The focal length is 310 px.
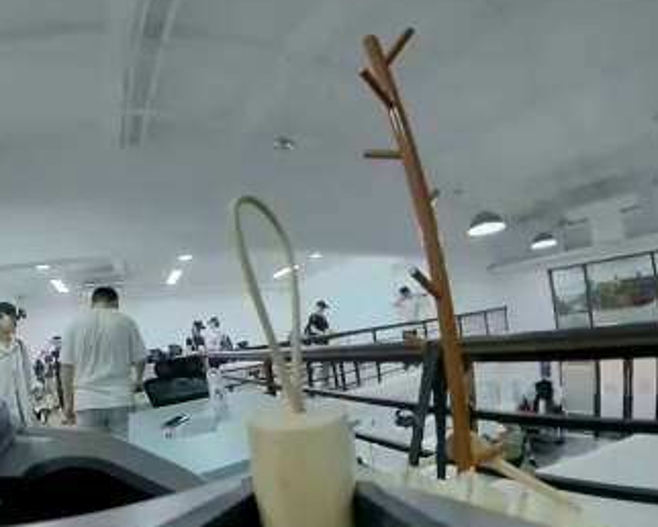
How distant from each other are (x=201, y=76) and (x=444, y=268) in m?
2.88

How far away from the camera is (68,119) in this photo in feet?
7.32

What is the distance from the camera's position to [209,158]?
10.646ft

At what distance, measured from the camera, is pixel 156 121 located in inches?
106.90

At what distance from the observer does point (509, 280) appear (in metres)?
5.89

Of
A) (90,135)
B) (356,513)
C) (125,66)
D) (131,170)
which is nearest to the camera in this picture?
(356,513)

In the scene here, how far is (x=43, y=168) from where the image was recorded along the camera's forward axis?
2406 mm

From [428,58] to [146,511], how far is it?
3.51m

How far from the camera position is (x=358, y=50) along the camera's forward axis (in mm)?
2641

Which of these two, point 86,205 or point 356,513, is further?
point 86,205

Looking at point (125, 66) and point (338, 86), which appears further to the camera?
point (338, 86)

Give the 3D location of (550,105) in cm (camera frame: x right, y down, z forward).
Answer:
(260.6, -198.5, 323.2)

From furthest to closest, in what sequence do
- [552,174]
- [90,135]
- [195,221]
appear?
[552,174] → [195,221] → [90,135]

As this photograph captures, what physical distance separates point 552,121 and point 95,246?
5.52 m

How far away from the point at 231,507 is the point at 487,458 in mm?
568

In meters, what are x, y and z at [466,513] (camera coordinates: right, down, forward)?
(0.038, 0.064, 0.061)

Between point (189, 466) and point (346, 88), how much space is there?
3.35 m

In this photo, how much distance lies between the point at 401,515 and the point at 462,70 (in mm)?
3720

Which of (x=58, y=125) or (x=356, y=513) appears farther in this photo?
(x=58, y=125)

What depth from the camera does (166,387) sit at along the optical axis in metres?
1.73

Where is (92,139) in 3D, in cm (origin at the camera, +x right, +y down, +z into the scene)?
(-224.2, -131.7, 255.4)

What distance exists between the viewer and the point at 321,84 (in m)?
2.93

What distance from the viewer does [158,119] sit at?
8.870 feet
